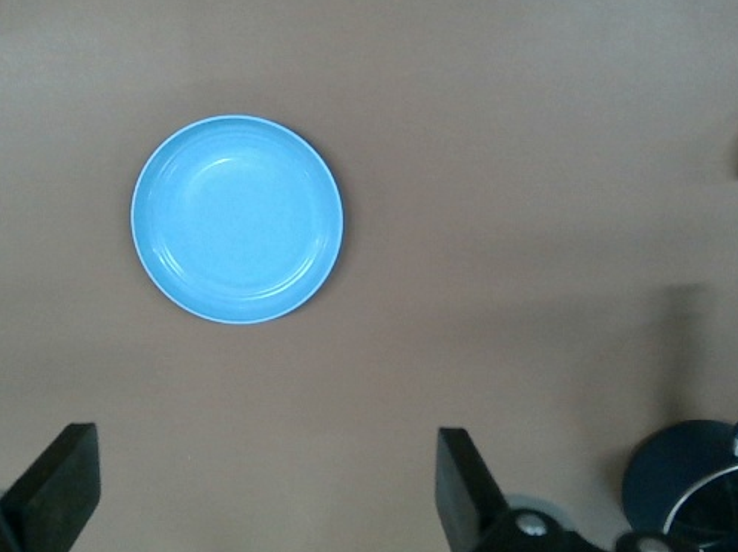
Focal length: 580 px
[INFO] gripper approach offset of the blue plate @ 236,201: 40 centimetres.
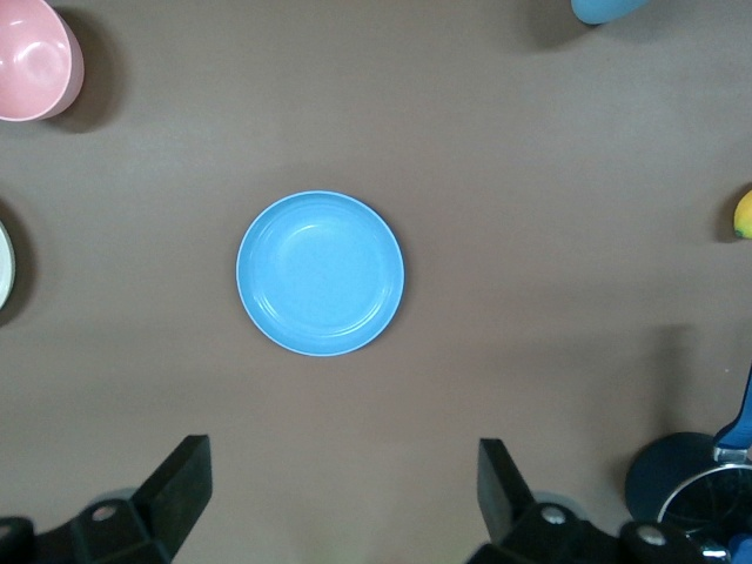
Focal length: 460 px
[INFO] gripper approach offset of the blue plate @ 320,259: 40 centimetres.
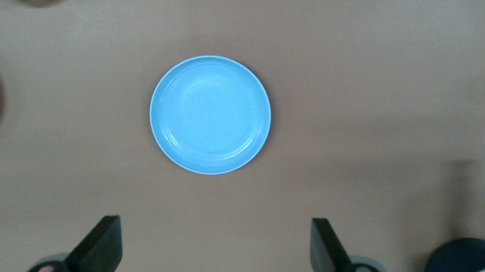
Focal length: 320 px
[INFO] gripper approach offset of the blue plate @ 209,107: 39 centimetres.
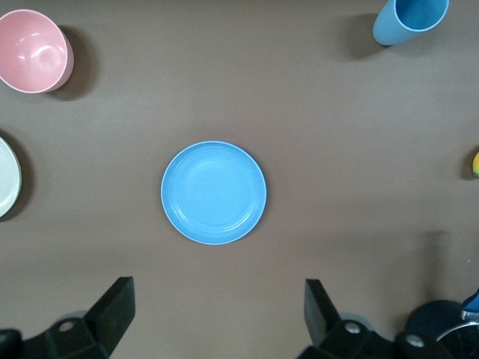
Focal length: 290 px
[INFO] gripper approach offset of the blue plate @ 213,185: 40 centimetres.
